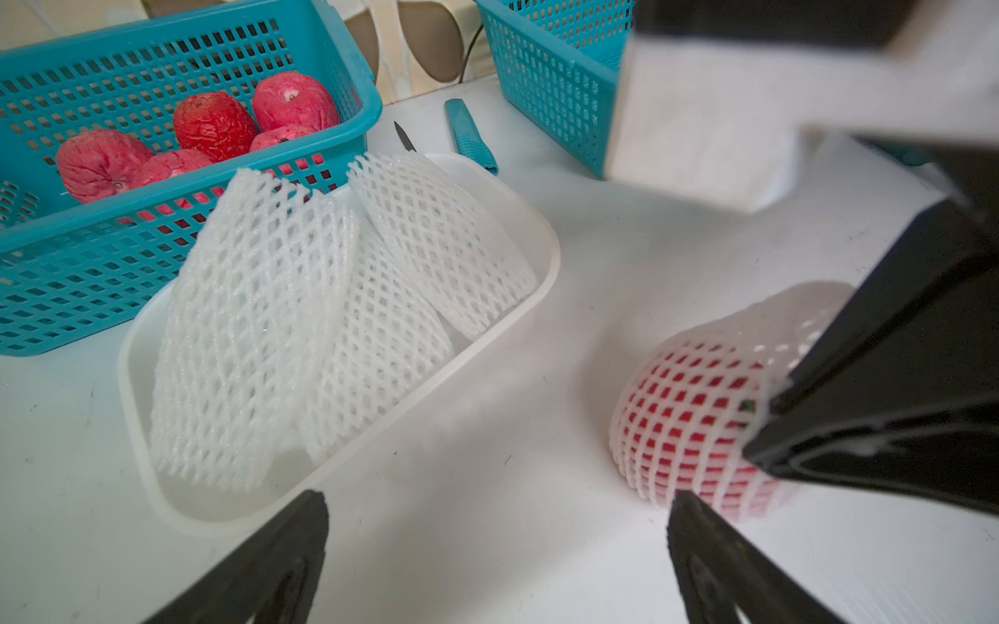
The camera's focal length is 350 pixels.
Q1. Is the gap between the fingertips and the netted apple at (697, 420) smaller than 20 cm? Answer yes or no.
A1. yes

